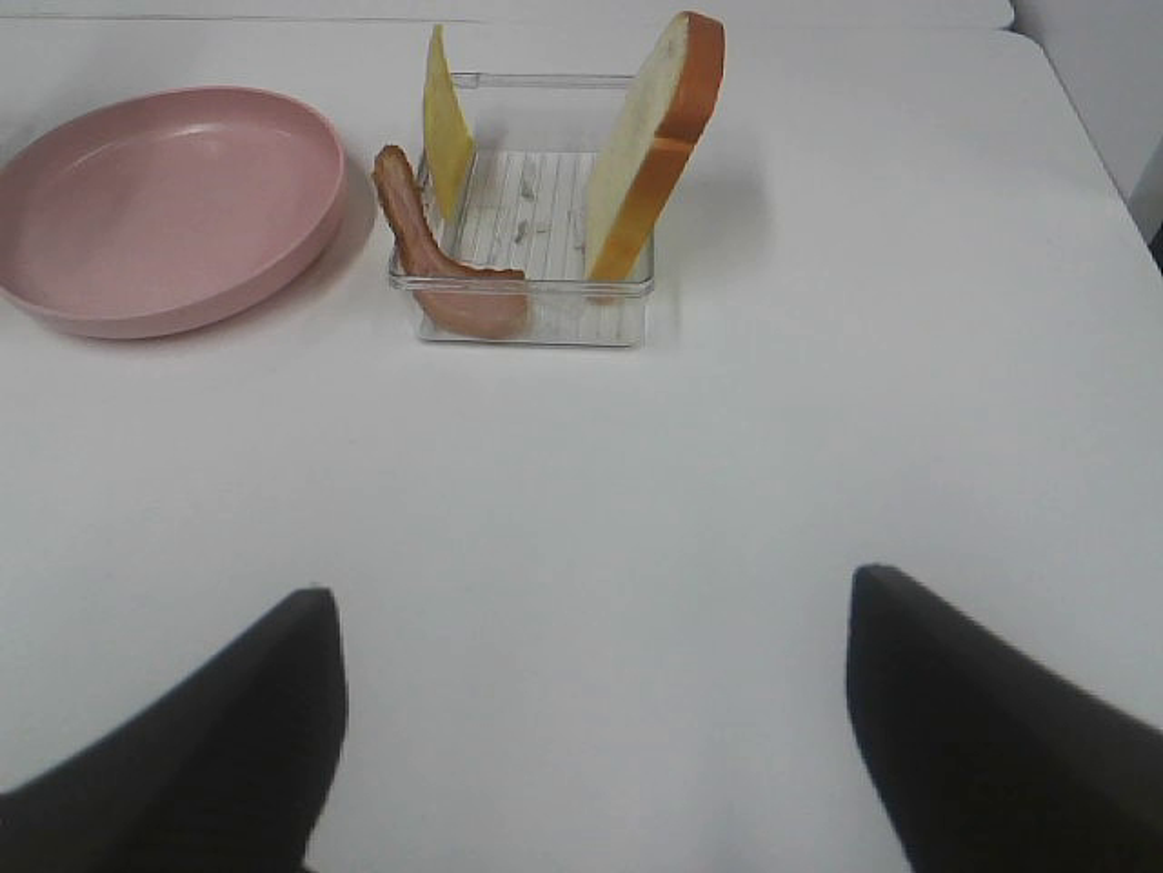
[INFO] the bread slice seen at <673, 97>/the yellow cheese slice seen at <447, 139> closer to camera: the bread slice
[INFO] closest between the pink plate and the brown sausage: the brown sausage
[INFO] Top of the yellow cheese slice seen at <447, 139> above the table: 0.08 m
